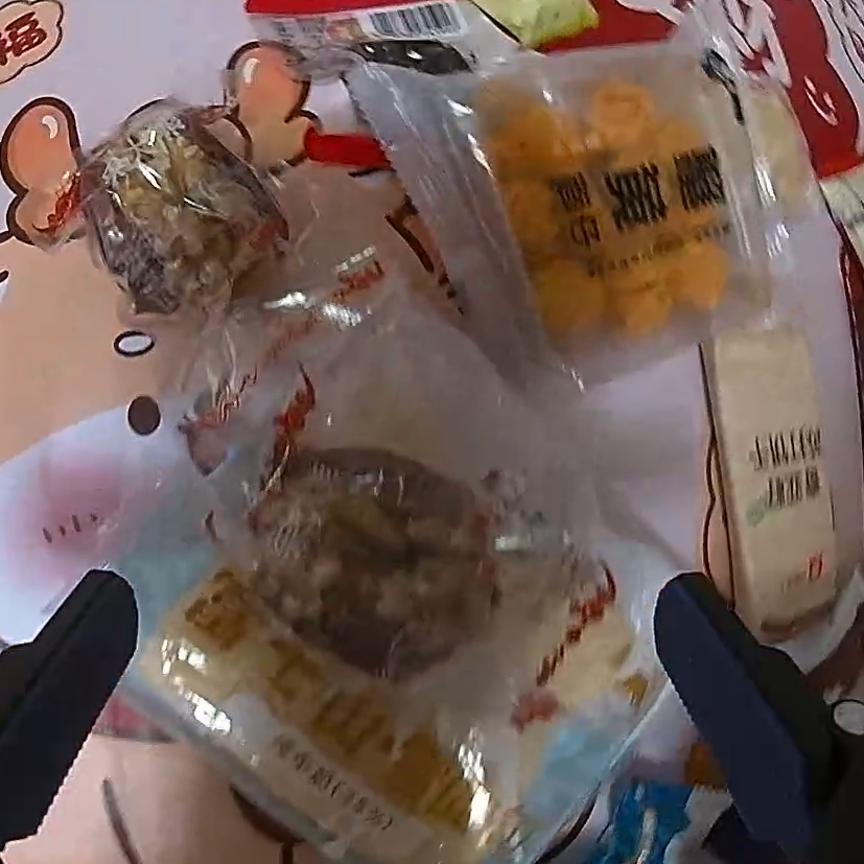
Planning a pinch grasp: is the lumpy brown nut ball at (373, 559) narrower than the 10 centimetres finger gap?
yes
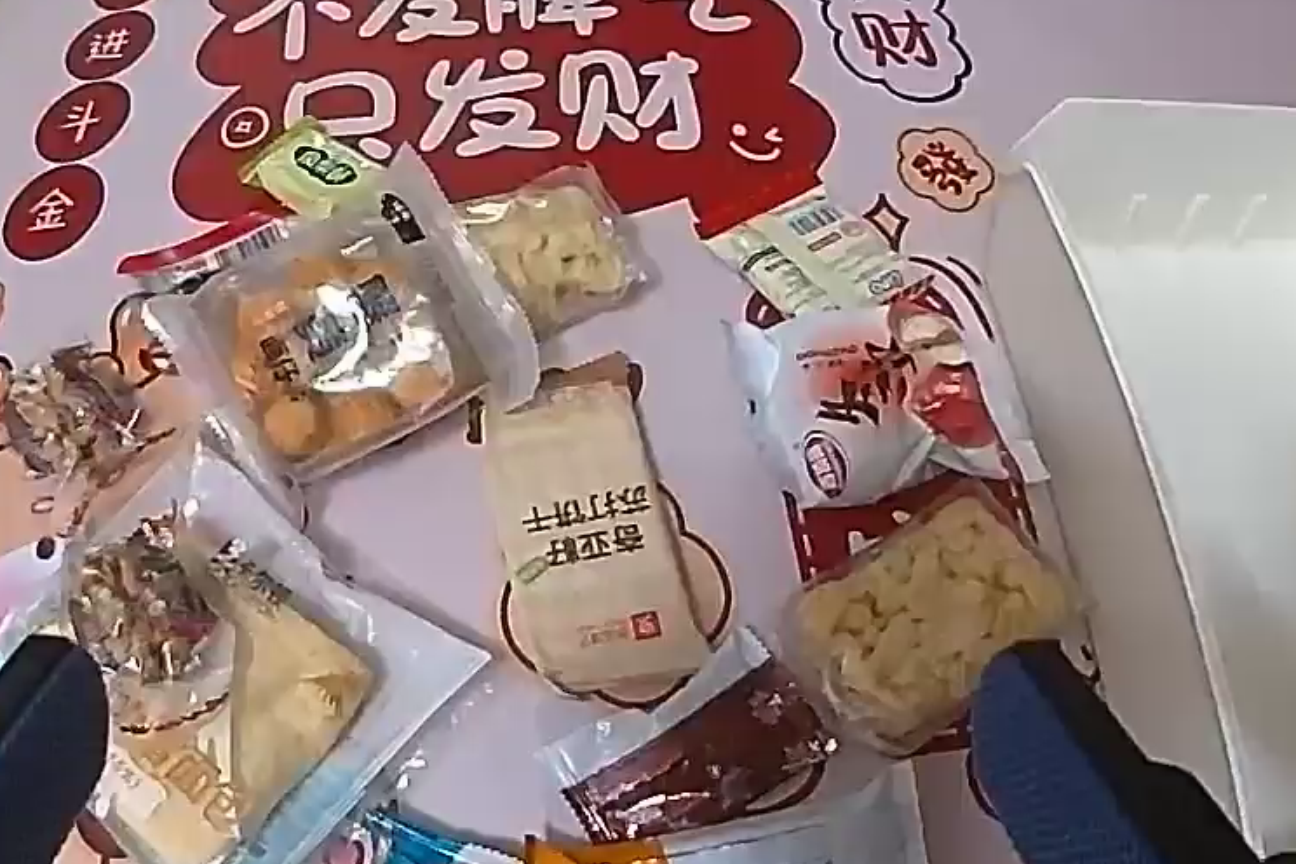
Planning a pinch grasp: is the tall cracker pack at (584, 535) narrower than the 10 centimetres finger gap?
yes
